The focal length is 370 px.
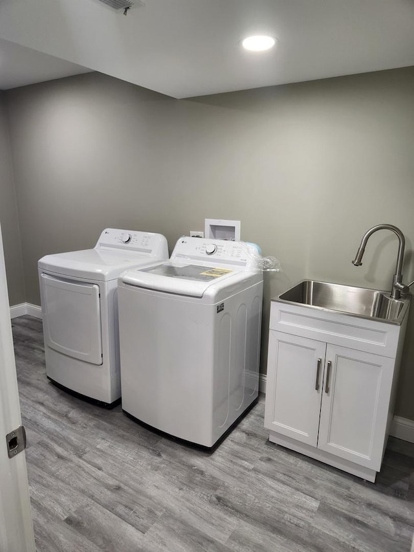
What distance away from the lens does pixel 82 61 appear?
194 centimetres

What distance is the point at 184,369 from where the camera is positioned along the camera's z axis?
80.3 inches

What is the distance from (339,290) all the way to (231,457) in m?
1.19

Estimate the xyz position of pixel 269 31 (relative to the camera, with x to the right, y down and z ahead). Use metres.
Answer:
(0.26, -1.01, 1.53)

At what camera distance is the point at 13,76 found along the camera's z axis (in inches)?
129

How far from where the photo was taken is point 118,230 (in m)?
3.06

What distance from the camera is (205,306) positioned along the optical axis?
1.90 meters

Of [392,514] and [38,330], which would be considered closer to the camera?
[392,514]

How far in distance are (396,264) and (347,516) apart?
129 cm

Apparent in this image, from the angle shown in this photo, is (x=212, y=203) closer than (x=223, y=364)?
No

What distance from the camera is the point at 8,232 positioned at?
157 inches

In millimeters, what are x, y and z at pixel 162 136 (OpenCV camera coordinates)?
(-351, -1086, 2881)

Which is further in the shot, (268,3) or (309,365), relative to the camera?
(309,365)

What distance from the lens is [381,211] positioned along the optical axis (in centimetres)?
214

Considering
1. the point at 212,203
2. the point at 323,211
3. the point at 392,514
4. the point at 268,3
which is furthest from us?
the point at 212,203

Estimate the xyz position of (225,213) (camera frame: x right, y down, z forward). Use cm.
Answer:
(13, -46, 270)

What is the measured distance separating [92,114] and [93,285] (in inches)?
68.5

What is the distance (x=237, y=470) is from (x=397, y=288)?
1.32 metres

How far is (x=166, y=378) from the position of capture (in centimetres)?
211

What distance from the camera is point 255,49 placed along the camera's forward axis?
68.1 inches

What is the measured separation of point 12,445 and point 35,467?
1.48m

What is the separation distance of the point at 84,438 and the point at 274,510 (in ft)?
3.84

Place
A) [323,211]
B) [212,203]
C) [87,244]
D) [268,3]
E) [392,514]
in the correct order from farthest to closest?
[87,244] > [212,203] > [323,211] > [392,514] > [268,3]
